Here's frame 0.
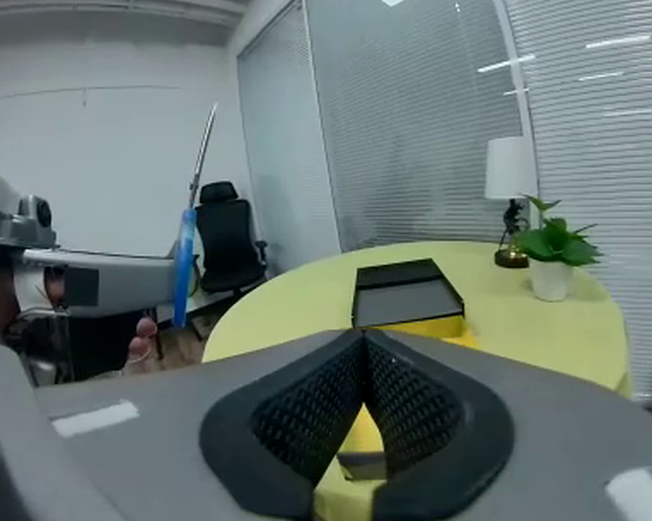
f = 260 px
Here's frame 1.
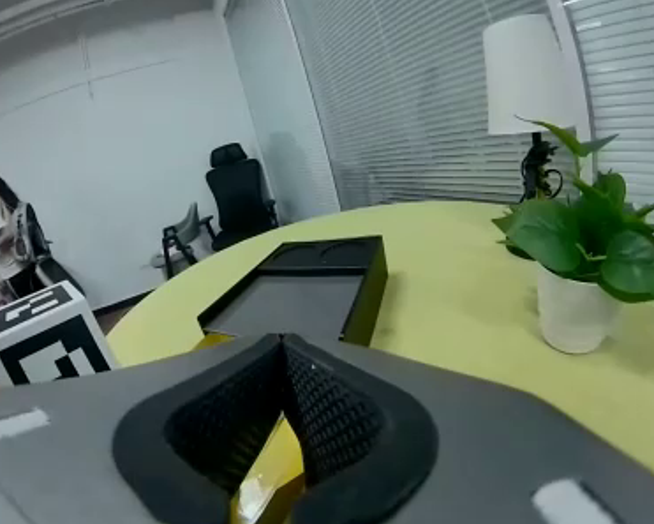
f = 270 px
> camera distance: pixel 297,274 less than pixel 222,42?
Yes
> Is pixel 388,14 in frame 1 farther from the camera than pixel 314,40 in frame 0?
No
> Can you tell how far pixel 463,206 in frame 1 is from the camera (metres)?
Approx. 0.72m
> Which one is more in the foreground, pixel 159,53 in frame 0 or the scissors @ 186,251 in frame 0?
The scissors @ 186,251 in frame 0
